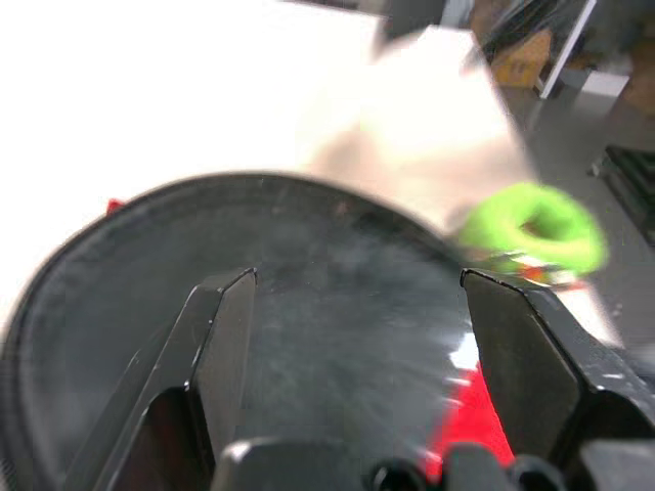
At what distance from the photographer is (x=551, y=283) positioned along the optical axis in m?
0.189

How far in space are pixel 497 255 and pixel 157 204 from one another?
0.177 meters

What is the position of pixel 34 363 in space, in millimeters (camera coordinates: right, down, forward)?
(-104, 41, 142)

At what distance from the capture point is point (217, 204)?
22.1 centimetres

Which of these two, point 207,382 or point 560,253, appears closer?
point 207,382

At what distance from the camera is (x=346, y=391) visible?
0.520ft

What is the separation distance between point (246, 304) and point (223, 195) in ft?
0.472

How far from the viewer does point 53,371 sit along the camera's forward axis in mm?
141

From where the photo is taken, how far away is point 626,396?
0.187ft

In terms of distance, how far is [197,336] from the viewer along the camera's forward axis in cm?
6.6

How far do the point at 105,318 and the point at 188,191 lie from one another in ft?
0.274

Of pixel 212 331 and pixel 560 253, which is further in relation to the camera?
pixel 560 253

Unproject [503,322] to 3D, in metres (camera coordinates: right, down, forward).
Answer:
(0.036, 0.015, 0.083)

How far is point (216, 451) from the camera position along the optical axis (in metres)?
0.065

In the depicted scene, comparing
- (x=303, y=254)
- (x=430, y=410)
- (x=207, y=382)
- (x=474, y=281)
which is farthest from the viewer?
(x=303, y=254)

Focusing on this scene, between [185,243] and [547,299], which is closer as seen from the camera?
[547,299]

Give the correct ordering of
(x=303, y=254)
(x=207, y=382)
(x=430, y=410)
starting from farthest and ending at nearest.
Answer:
(x=303, y=254) > (x=430, y=410) > (x=207, y=382)

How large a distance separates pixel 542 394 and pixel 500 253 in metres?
0.149

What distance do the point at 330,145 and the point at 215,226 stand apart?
0.126m

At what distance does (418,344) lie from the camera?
178 millimetres

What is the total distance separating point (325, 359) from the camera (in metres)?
0.169

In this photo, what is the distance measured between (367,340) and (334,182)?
0.115 m

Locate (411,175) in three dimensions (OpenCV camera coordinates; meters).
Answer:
(0.059, -0.051, 0.277)
